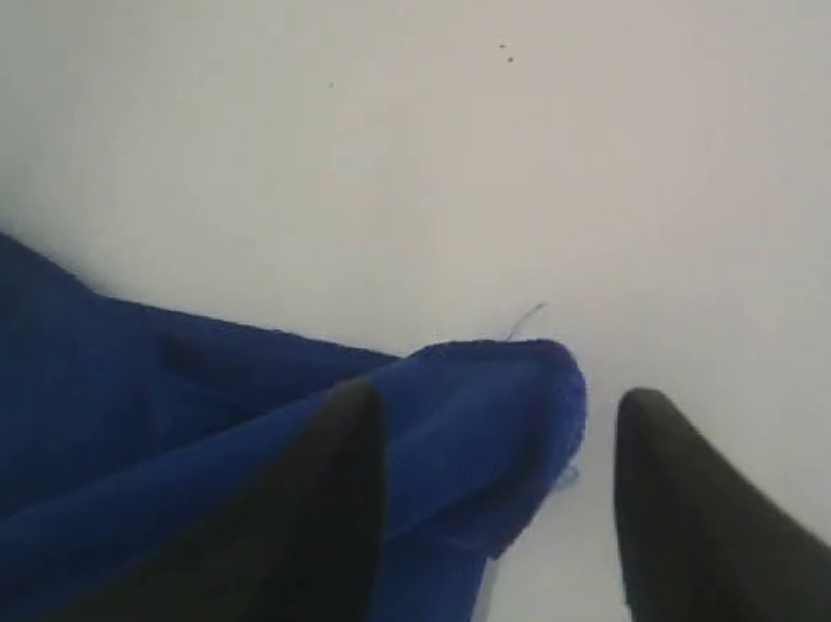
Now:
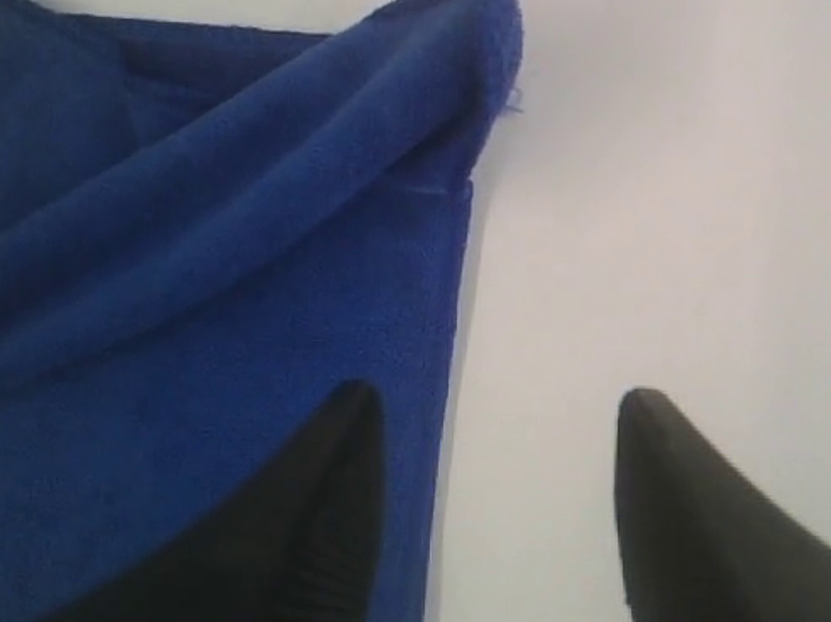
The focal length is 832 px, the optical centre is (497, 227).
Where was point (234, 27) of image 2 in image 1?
[277, 333]
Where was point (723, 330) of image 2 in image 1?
out of view
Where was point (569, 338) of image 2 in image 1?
out of view
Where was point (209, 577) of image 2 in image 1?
on the gripper
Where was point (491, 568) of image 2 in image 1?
out of view
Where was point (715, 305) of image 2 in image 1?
out of view
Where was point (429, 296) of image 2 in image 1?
out of view
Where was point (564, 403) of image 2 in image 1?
out of view
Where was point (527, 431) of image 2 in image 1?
out of view
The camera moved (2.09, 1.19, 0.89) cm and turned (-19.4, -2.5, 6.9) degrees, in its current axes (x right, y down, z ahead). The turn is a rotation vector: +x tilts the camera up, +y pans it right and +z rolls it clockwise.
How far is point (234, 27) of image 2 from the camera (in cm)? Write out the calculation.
Same point in image 1: (277, 333)
Lens distortion: small
With the camera's turn undone = (277, 333) rotated by (19.4, 2.5, -6.9) degrees = (311, 73)
Disparity in x = 311 − 234 = 77 px
Pixels from centre = 311 − 497 = -186 px
Depth = (focal length × move right − pixels from centre × move ahead) ÷ disparity = (832 × 2.09 − (-186) × 0.89) ÷ 77 = (1738.88 − (-165.54)) ÷ 77 = 1904.42 ÷ 77 = 24.7 cm
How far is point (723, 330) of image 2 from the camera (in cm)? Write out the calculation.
Same point in image 1: out of view, so can't triangulate
Depth by eye ≈ 22.0 cm
